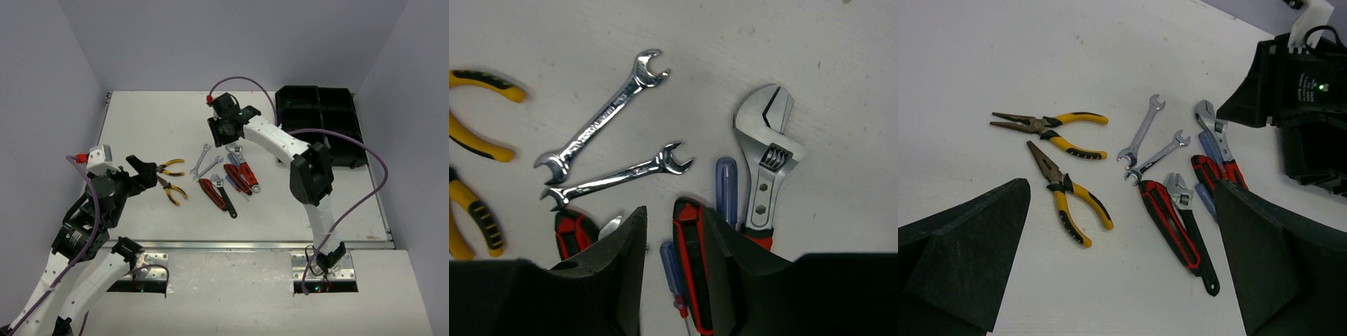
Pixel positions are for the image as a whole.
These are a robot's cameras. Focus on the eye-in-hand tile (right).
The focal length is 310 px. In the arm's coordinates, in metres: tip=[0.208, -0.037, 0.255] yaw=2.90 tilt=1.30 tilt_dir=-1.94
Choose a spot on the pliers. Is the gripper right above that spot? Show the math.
Pliers: at (1062, 199)
Where the gripper would land: (1042, 242)
Offset right in the image ≈ 0.018 m
Offset up in the image ≈ 0.053 m
Image right, in the arm's axes = (cos(yaw), sin(yaw)) = (cos(2.90), sin(2.90)) = (-0.971, 0.239)
Image up, in the arm's axes = (-sin(yaw), cos(yaw)) = (-0.239, -0.971)
Move = offset right · image right + offset up · image up = 0.018 · (-0.971, 0.239) + 0.053 · (-0.239, -0.971) = (-0.030, -0.047) m
Goal = tip + move = (0.208, -0.037) + (-0.030, -0.047) = (0.178, -0.084) m
Length of the move = √((-0.030)² + (-0.047)²) = 0.056 m
Lined up (within 0.02 m)? 0.056 ≥ 0.02, so no
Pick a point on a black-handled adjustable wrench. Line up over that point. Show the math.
Black-handled adjustable wrench: at (1191, 229)
Where the gripper would land: (1042, 242)
Offset right in the image ≈ 0.218 m
Offset up in the image ≈ 0.025 m
Image right, in the arm's axes = (cos(yaw), sin(yaw)) = (cos(2.90), sin(2.90)) = (-0.971, 0.239)
Image up, in the arm's axes = (-sin(yaw), cos(yaw)) = (-0.239, -0.971)
Move = offset right · image right + offset up · image up = 0.218 · (-0.971, 0.239) + 0.025 · (-0.239, -0.971) = (-0.218, 0.028) m
Goal = tip + move = (0.208, -0.037) + (-0.218, 0.028) = (-0.010, -0.009) m
Length of the move = √((-0.218)² + 0.028²) = 0.220 m
Lined up to begin with (within 0.02 m)? 0.220 ≥ 0.02, so no
